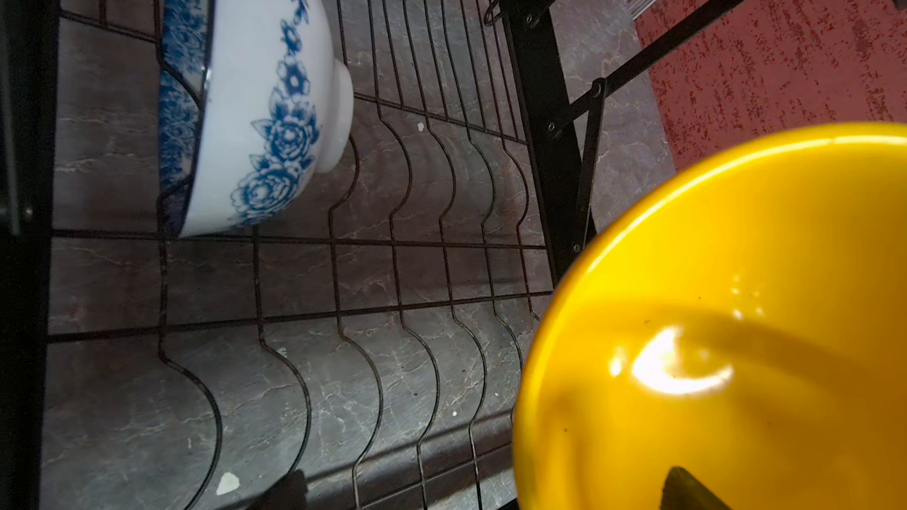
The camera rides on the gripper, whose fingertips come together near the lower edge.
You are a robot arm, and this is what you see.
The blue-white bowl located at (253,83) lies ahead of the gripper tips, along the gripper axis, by 5.8 cm.
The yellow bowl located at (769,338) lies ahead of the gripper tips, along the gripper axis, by 1.9 cm.
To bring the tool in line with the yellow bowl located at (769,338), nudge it right.
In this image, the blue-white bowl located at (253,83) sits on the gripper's left.
